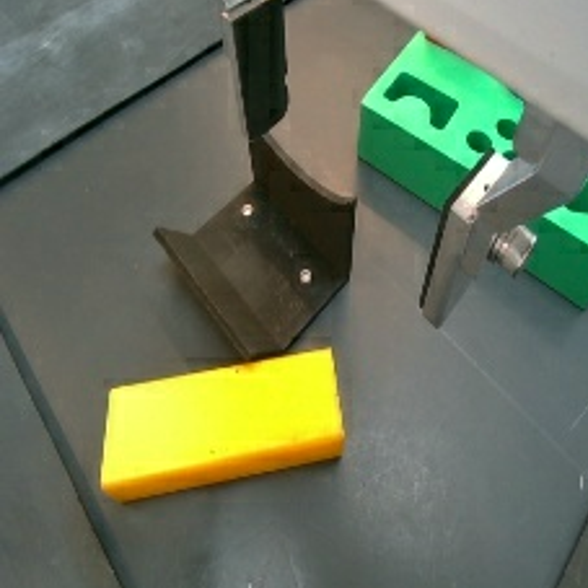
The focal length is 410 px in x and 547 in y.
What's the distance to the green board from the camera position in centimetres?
38.8
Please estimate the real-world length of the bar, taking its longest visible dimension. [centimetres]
15.0
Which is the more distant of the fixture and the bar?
fixture
